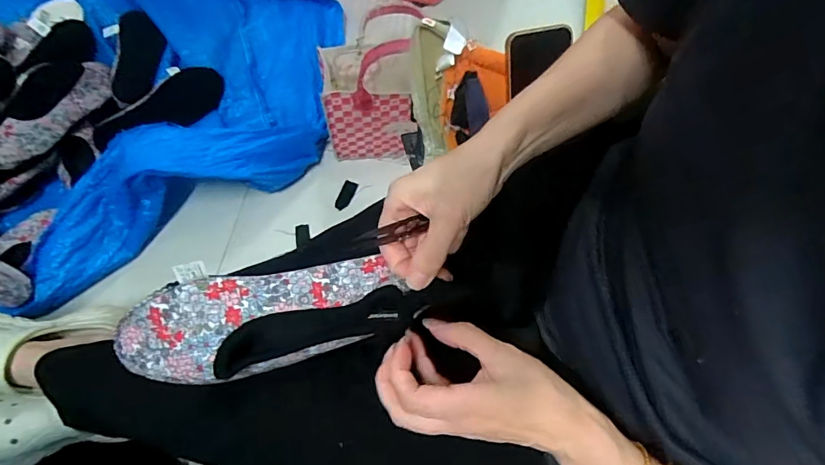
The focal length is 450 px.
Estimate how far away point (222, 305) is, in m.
0.324
